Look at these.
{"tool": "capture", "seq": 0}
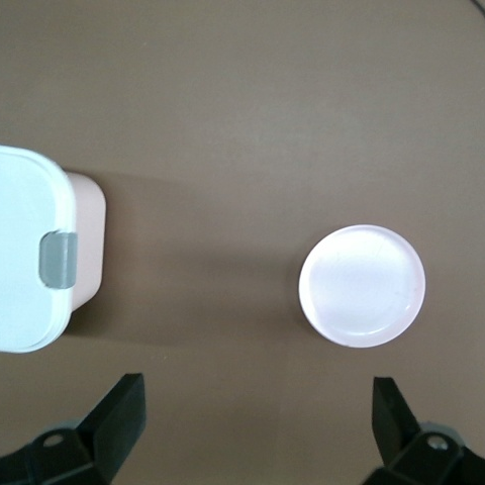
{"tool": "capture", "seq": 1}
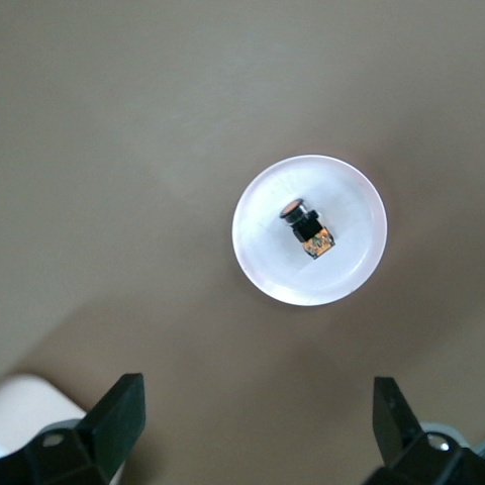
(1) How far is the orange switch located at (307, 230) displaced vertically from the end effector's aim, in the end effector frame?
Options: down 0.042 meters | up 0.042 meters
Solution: up 0.042 meters
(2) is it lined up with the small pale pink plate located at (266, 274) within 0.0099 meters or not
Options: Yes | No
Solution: No
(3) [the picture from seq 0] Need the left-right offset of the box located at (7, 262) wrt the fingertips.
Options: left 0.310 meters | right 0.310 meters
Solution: left 0.310 meters
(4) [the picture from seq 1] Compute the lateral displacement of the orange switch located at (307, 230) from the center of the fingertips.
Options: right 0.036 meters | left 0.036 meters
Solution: right 0.036 meters
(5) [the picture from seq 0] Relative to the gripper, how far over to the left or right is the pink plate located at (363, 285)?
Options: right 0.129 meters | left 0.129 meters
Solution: right 0.129 meters
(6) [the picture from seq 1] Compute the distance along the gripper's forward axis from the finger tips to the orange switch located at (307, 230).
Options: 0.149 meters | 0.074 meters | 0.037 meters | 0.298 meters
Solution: 0.298 meters
